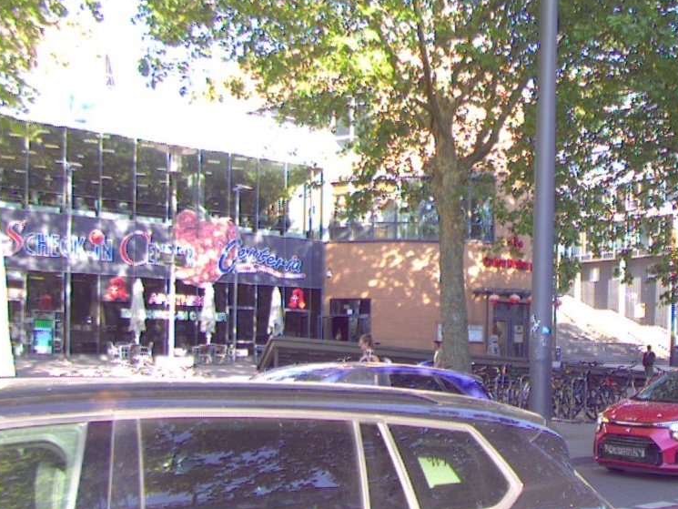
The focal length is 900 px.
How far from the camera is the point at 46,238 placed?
133ft

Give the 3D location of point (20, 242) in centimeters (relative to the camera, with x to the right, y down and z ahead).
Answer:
(-1312, -35, 4012)

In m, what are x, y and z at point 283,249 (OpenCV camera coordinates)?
(-2.63, -0.15, 46.25)

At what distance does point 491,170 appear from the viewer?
18.2m

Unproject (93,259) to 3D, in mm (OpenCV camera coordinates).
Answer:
(-10617, 323, 41576)

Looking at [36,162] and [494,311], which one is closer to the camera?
[494,311]

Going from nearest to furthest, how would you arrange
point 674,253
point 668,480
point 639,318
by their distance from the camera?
point 668,480, point 674,253, point 639,318

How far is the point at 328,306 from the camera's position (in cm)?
4698

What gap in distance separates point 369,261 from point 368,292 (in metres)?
1.52

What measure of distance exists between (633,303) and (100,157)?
167ft

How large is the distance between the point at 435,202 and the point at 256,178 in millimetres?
27721

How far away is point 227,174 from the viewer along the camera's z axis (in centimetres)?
4497

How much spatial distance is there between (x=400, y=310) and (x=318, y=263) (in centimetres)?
515

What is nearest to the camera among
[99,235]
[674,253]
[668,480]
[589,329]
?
[668,480]

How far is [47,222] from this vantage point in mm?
40742

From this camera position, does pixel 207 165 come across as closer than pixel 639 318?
Yes

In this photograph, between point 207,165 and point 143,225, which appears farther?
point 207,165

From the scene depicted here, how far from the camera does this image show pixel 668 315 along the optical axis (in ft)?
241

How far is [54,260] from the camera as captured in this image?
4069cm

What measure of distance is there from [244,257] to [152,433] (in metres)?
43.1

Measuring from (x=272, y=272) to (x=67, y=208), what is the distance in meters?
10.1

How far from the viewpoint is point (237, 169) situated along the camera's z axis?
50.5 metres

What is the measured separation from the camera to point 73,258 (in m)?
41.1
